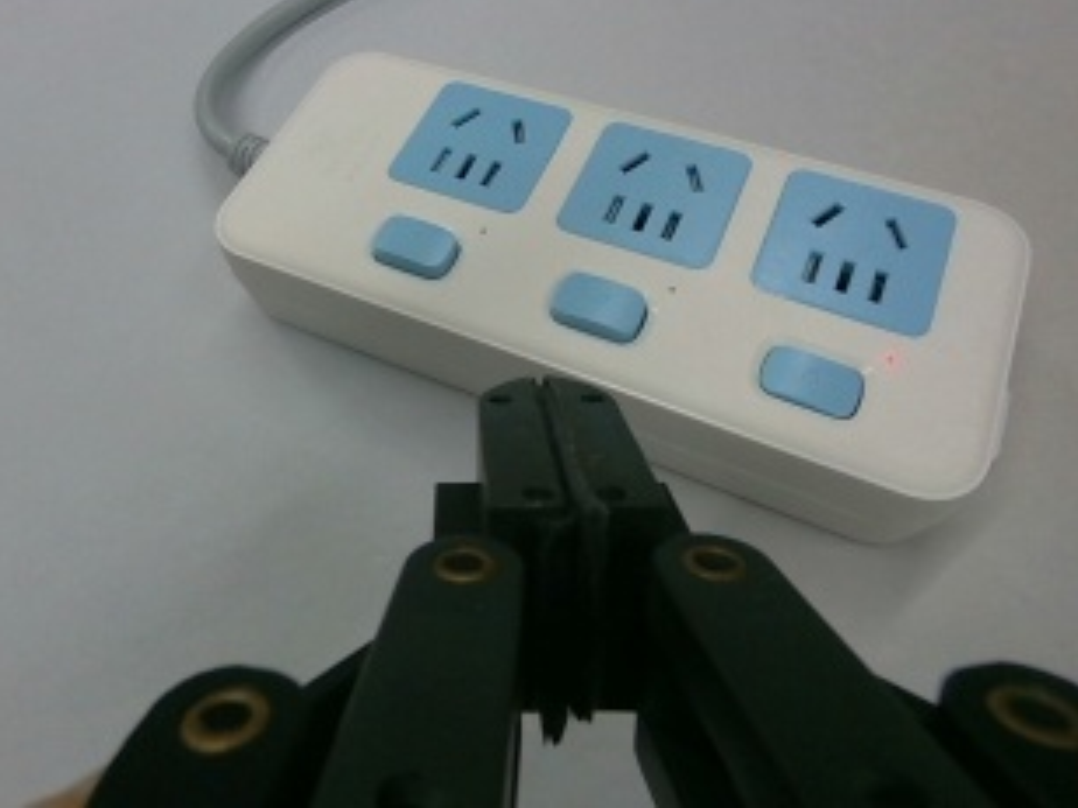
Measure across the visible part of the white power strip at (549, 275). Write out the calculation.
Actual size: about 16.5 cm
Opposite edges: (232, 193), (1005, 393)
Apparent size = sqrt((1005 - 232)^2 + (393 - 193)^2) = 798 px
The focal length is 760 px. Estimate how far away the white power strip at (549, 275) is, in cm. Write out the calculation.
Distance = focal length * actual size / apparent size = 760 * 16.5 / 798 = 15.7 cm
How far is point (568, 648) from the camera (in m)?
0.080
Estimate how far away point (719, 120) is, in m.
0.211
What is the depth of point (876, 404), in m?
0.137
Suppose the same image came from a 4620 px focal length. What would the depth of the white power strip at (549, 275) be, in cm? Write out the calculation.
Distance = focal length * actual size / apparent size = 4620 * 16.5 / 798 = 95.5 cm
